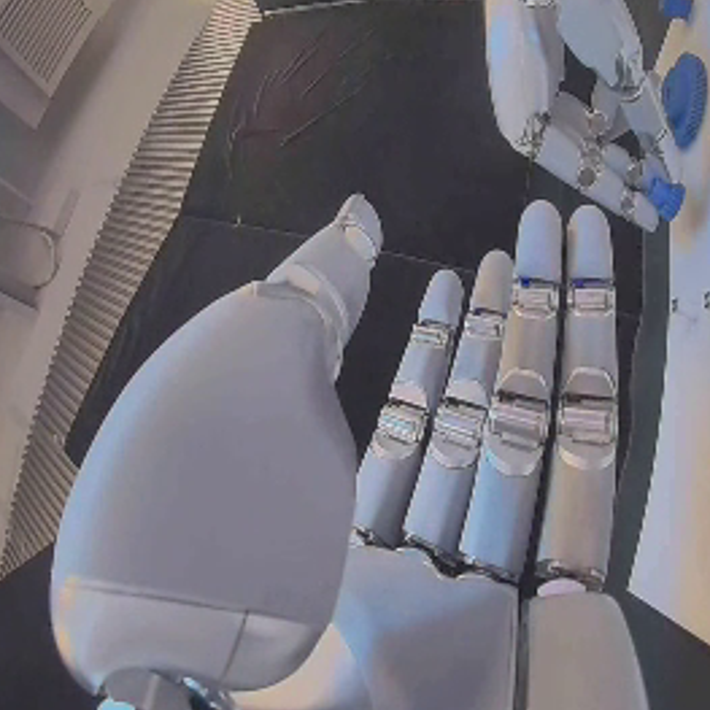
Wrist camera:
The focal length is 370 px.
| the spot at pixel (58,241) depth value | 1321 mm |
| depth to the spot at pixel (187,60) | 1373 mm |
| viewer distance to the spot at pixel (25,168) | 1396 mm |
